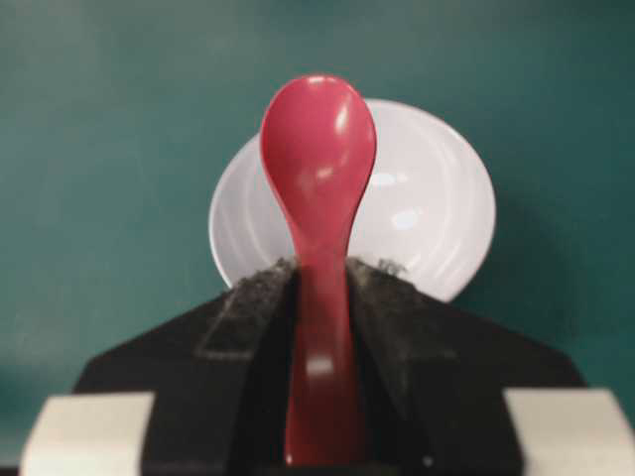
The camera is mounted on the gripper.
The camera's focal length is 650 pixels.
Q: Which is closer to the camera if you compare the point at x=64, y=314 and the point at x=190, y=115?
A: The point at x=64, y=314
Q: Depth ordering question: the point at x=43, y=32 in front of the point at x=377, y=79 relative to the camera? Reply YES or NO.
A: NO
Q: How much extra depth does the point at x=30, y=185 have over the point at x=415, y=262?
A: 0.088 m
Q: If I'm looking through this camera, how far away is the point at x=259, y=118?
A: 0.479 m
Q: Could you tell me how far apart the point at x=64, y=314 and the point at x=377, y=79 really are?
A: 0.277 m
